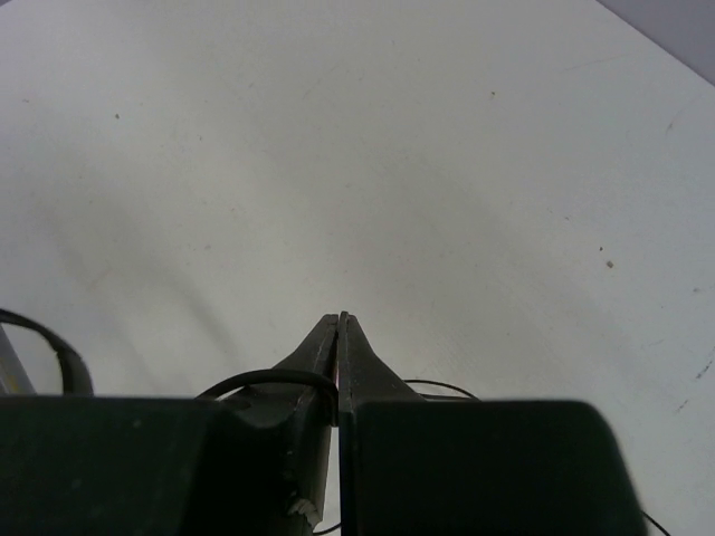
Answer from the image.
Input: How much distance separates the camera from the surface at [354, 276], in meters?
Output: 0.408
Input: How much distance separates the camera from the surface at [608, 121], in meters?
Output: 0.433
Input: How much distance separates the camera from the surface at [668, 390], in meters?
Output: 0.358
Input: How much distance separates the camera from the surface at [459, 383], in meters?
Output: 0.373
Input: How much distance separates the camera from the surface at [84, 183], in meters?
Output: 0.463
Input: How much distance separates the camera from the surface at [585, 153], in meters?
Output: 0.425
